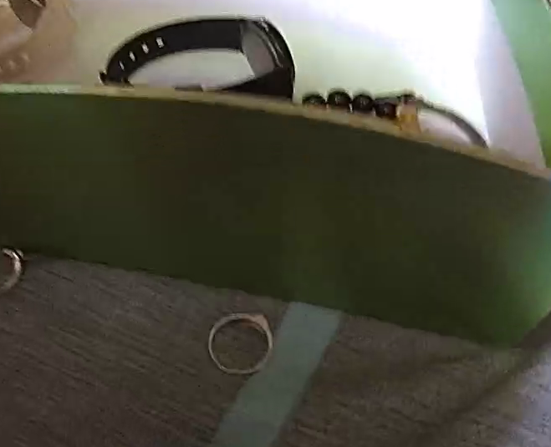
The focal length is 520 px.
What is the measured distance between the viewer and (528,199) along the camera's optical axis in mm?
101

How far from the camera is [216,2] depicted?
25.8 centimetres

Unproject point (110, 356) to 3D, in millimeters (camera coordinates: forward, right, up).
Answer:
(138, -47, -37)

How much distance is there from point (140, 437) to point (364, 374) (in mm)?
65

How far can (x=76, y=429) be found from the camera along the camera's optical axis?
124 mm

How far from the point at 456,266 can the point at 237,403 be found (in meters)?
0.068

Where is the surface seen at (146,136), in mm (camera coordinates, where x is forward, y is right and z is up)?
(108, -27, 19)

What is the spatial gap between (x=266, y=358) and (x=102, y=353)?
0.155 ft

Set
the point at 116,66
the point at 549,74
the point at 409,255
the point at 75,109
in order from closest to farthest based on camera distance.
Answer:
the point at 75,109 < the point at 409,255 < the point at 549,74 < the point at 116,66

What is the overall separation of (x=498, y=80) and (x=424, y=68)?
0.128 feet

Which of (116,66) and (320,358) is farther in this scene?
(116,66)

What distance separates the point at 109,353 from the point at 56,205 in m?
0.045

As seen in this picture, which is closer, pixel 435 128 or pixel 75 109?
pixel 75 109

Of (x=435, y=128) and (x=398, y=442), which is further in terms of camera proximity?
(x=435, y=128)

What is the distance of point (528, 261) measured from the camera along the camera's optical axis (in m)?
0.115

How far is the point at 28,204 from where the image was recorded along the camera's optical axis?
0.135 meters

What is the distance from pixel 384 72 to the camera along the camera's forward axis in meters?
0.227

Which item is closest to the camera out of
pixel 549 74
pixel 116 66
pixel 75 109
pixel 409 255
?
pixel 75 109

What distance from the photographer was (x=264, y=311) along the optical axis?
15.0 centimetres

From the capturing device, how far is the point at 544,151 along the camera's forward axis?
0.151 m

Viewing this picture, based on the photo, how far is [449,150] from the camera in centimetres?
9.7

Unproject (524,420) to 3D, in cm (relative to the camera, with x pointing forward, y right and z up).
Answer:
(13.2, 7.6, -5.2)

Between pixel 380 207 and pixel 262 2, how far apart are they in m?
0.187
